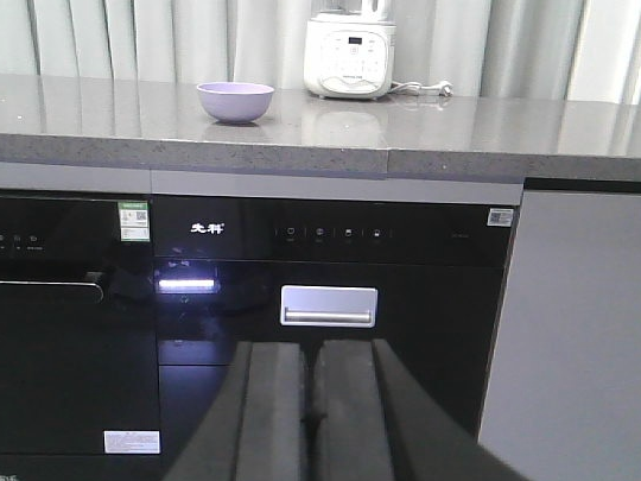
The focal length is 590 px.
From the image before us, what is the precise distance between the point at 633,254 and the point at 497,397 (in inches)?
13.34

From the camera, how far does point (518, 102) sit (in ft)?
4.734

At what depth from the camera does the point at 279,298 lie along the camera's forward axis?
0.998 meters

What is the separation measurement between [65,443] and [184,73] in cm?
89.0

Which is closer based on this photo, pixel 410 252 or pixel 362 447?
pixel 362 447

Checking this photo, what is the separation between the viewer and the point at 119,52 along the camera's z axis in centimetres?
143.1

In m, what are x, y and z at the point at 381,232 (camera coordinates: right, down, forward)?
(0.100, -0.014, 0.966)

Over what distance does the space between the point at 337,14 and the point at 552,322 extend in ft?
2.583

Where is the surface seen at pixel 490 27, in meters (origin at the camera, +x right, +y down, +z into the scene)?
(0.423, -0.530, 1.475)

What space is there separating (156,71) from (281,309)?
2.546ft

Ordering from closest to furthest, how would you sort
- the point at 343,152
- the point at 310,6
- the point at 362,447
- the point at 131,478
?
the point at 362,447 → the point at 343,152 → the point at 131,478 → the point at 310,6

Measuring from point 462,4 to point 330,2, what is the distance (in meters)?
0.330

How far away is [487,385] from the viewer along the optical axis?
1081mm

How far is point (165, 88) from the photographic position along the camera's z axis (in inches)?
52.98

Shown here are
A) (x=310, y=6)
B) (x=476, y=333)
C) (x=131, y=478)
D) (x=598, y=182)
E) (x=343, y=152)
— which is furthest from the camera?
(x=310, y=6)

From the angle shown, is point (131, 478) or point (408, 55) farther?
point (408, 55)

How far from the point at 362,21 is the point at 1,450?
1.099 metres

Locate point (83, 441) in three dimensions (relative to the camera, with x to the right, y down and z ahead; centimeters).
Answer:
(-42.9, 36.4, 107.7)

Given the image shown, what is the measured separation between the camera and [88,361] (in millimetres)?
1015

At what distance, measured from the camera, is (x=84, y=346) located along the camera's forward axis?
1003mm

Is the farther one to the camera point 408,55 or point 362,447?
point 408,55

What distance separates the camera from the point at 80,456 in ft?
3.567

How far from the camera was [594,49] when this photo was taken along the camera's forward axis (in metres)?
1.493
